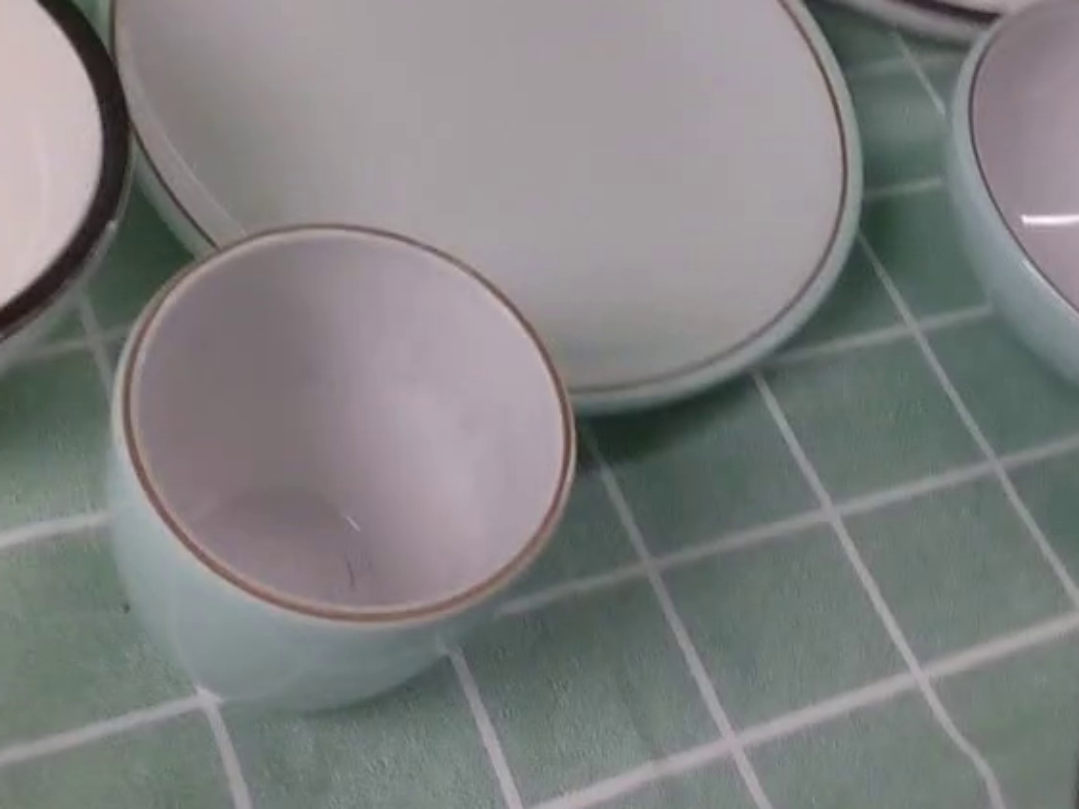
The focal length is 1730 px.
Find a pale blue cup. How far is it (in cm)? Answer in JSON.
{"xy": [342, 430], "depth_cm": 32.2}
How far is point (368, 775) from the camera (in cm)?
31.3
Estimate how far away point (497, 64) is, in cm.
41.8
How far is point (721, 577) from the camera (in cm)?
36.1
